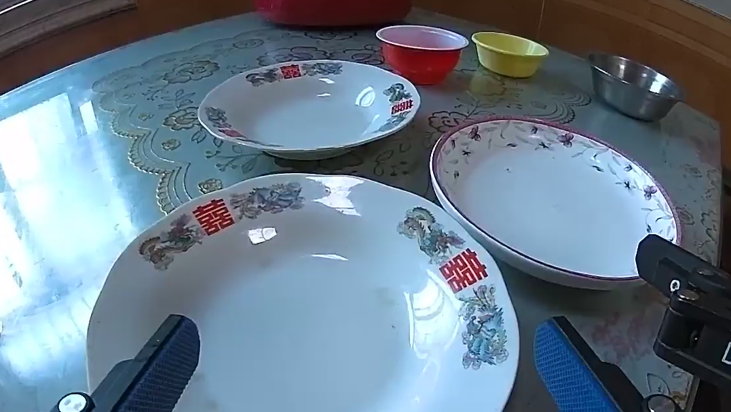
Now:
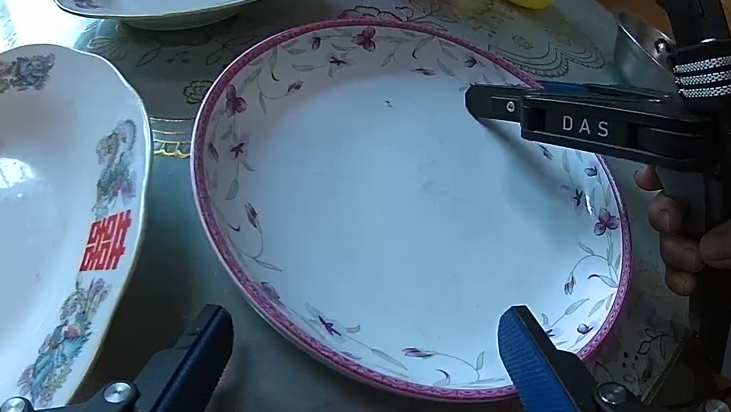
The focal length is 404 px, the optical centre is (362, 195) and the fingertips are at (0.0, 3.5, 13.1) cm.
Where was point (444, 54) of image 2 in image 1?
[518, 130]
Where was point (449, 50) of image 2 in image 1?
[520, 126]
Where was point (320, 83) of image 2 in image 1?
[466, 169]
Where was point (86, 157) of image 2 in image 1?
[390, 238]
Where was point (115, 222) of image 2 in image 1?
[462, 259]
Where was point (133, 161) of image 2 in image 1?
[444, 227]
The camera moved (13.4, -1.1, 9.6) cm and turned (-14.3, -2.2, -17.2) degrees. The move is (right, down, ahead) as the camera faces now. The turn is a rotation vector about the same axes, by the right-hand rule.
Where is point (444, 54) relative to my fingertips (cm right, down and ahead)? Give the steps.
Same point in image 1: (518, 130)
Lens distortion: too large to triangulate
Depth by eye ≈ 23.6 cm
Right of the camera ≈ 5.1 cm
Down from the camera ≈ -8.8 cm
Offset = (right, down, depth) - fingertips = (5.1, -8.8, 23.6) - (0.0, 3.5, 13.1) = (5.1, -12.3, 10.5) cm
Would the fingertips close on that exact spot? no
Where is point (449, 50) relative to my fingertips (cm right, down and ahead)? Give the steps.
Same point in image 1: (520, 126)
Lens distortion: too large to triangulate
Depth by eye ≈ 23.5 cm
Right of the camera ≈ 5.4 cm
Down from the camera ≈ -9.0 cm
Offset = (right, down, depth) - fingertips = (5.4, -9.0, 23.5) - (0.0, 3.5, 13.1) = (5.4, -12.5, 10.4) cm
Would the fingertips close on that exact spot? no
